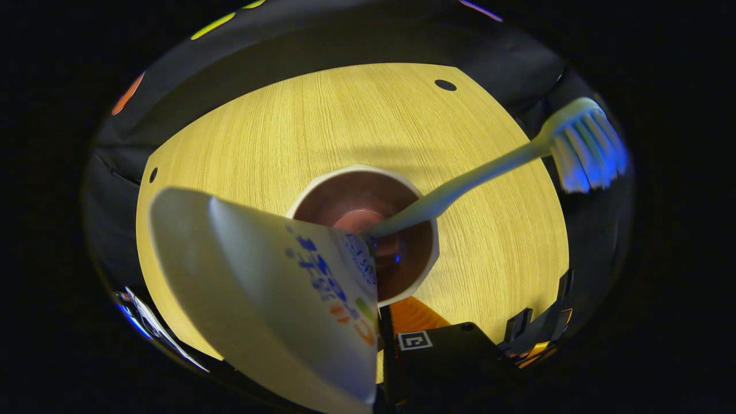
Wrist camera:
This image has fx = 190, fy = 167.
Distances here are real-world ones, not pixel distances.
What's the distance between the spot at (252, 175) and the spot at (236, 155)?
8.2 cm.
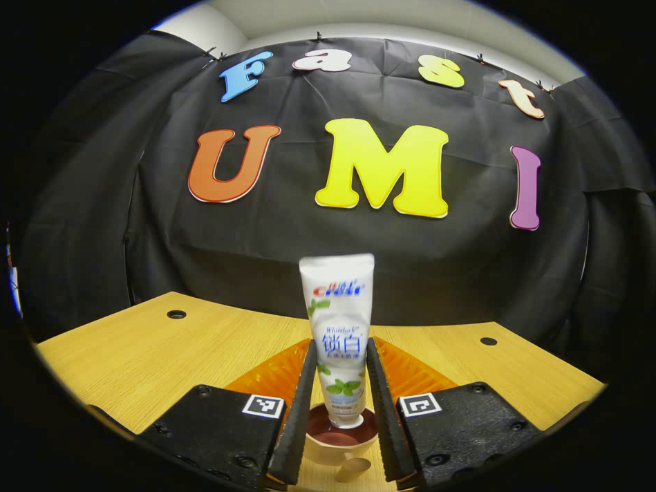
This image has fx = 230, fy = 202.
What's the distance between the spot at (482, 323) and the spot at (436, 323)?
15.8 cm.
